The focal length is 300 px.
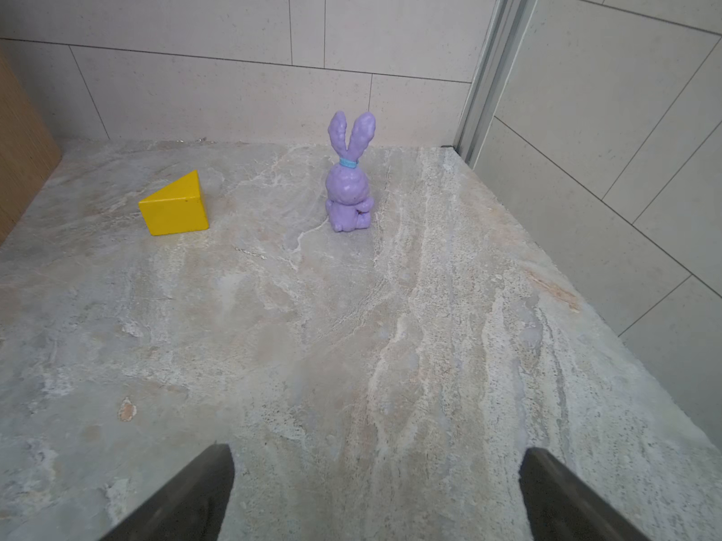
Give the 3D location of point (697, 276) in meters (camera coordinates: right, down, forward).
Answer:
(0.257, 0.004, 0.217)

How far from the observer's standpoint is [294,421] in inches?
6.75

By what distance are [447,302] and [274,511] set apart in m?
0.171

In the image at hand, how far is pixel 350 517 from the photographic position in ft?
0.469

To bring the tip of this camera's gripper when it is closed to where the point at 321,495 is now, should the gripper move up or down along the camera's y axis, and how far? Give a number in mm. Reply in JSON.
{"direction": "down", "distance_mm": 50}

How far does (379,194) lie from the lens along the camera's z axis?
346 mm

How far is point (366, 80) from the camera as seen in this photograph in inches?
15.43

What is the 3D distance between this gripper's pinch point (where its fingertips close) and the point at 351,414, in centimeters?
8.8

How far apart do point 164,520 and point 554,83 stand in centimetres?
43.9

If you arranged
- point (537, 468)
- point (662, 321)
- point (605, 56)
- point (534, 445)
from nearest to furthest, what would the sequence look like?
point (537, 468) → point (534, 445) → point (662, 321) → point (605, 56)

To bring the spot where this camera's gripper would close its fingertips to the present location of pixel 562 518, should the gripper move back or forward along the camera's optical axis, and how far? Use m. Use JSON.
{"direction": "back", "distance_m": 0.024}

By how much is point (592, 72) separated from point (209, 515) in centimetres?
41.4

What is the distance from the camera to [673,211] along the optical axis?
23.1cm

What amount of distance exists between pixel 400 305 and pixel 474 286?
73mm

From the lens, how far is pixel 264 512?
0.466ft

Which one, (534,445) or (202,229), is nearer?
(534,445)

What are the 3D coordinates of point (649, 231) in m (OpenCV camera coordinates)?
(0.248, -0.031, 0.247)

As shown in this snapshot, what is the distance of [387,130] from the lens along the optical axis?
0.436 m

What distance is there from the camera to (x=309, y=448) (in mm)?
163

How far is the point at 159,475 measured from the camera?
0.149m

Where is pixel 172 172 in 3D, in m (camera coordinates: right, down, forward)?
(-0.199, -0.096, 0.337)

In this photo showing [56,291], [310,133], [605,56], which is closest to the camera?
[56,291]

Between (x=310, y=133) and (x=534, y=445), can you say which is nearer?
(x=534, y=445)

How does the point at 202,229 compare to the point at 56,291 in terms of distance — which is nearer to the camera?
the point at 56,291

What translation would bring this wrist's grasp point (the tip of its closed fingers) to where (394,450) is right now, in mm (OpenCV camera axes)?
(13, 39, 72)

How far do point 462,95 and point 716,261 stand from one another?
1.092ft

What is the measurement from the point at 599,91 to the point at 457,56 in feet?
0.590
